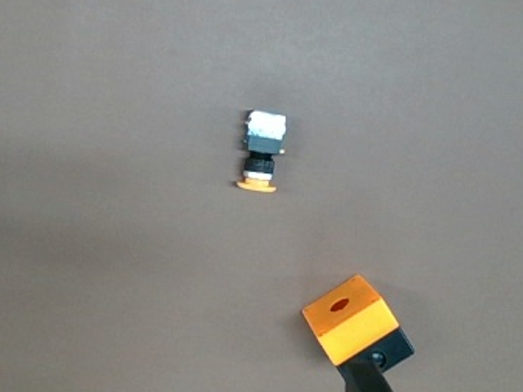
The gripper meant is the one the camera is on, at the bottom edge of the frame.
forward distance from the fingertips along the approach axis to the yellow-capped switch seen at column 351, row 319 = 37.8 cm
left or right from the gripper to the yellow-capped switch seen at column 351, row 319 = right
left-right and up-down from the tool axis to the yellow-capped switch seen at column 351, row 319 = right: 14.7 cm, down: 13.8 cm
